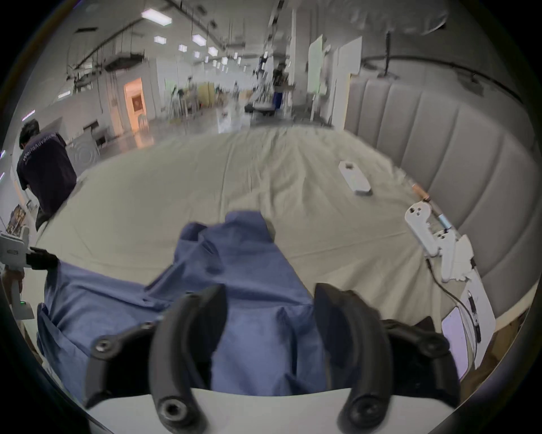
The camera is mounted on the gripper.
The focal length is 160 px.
Relative to the camera, the spot at (x=287, y=86) sits at a depth of 282.8 cm.
distance from the spot at (x=287, y=86) to the spot at (x=204, y=218) is roughly 394.1 cm
The spot at (x=284, y=216) and the spot at (x=181, y=277) are 20.0 cm apart.
